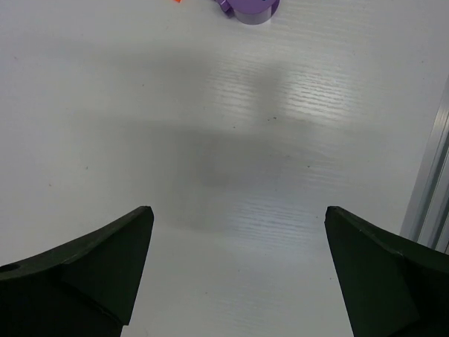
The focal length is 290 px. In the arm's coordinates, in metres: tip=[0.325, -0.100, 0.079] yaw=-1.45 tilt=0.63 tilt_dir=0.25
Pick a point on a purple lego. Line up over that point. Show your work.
Purple lego: at (253, 7)
Going straight down, the gripper lands at: (250, 170)
Offset right in the image: about 0.005 m
Offset up in the image: about 0.114 m
Image right, in the arm's axes = (cos(yaw), sin(yaw)) = (cos(-1.45), sin(-1.45)) = (0.121, -0.993)
Image up, in the arm's axes = (-sin(yaw), cos(yaw)) = (0.993, 0.121)
Move = offset right * image right + offset up * image up = 0.005 * (0.121, -0.993) + 0.114 * (0.993, 0.121) = (0.114, 0.009) m
Goal = tip + move = (0.325, -0.100) + (0.114, 0.009) = (0.439, -0.091) m
Length of the move = sqrt(0.114^2 + 0.009^2) = 0.114 m
Lined up before the move (within 0.02 m)? 0.114 >= 0.02, so no
